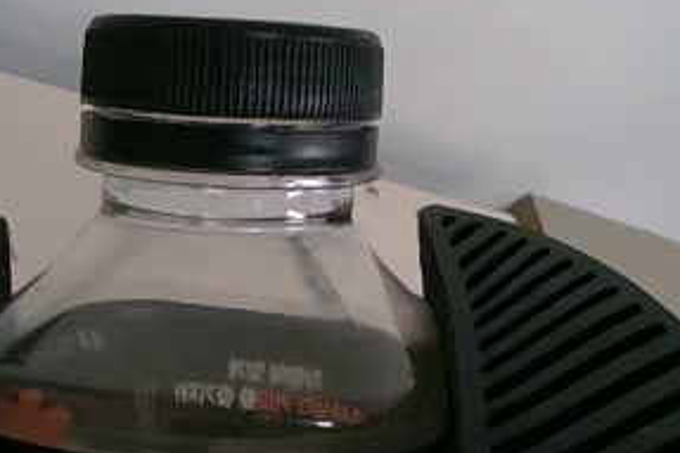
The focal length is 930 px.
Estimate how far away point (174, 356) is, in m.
0.09
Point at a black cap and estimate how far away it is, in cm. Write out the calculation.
Pixel: (193, 93)
Edge pixels: (226, 172), (235, 21)
Apparent span = √((235 − 226)² + (172 − 21)²) = 151 px
Real span ≈ 1.6 cm
Depth = focal length × real span / apparent span = 930 × 1.6 / 151 = 9.9 cm
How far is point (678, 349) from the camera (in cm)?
9.0
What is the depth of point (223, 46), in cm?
10.1
